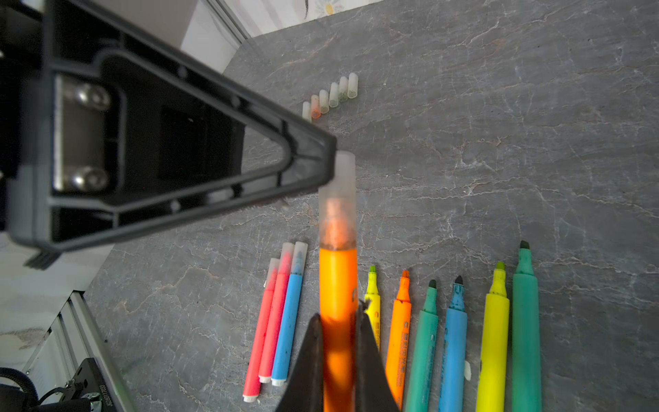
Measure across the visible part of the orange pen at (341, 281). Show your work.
Physical size: about 1.4 cm
Opposite edges: (319, 282), (356, 281)
Size in the image = sqrt((356 - 319)^2 + (282 - 281)^2) = 37 px
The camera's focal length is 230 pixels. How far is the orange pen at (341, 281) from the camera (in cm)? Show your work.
Distance = focal length * physical size / size in the image = 230 * 1.4 / 37 = 8.7 cm
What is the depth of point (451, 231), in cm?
22.0
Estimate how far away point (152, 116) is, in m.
0.077
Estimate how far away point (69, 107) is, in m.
0.063
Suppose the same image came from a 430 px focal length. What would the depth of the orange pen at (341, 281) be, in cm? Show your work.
Distance = focal length * physical size / size in the image = 430 * 1.4 / 37 = 16.3 cm
